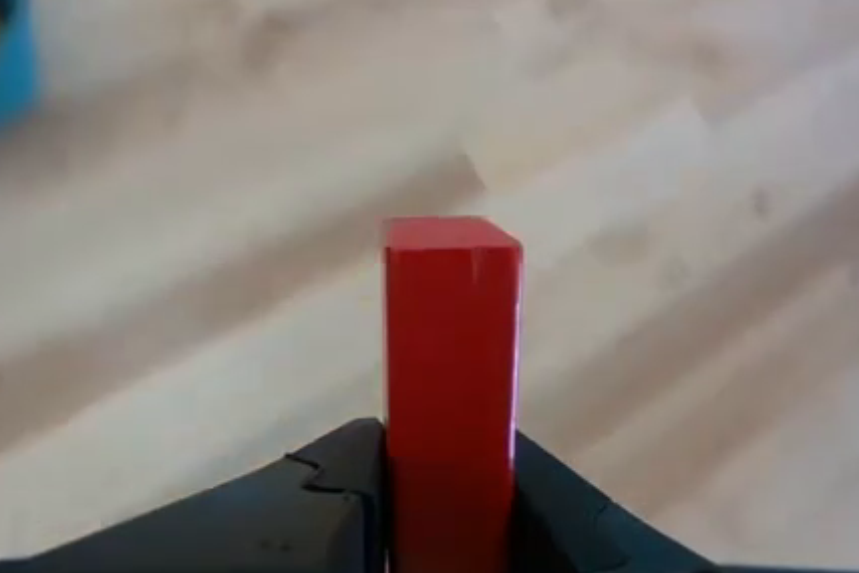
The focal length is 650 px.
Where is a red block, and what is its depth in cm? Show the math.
Pixel: (453, 336)
Opposite edges: (389, 457), (513, 457)
Apparent span = 513 − 389 = 124 px
Actual span ≈ 1.6 cm
Depth = focal length × actual span ÷ apparent span = 650 × 1.6 ÷ 124 = 8.4 cm
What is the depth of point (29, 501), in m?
0.251
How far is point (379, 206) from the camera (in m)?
0.314
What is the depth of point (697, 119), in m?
0.375
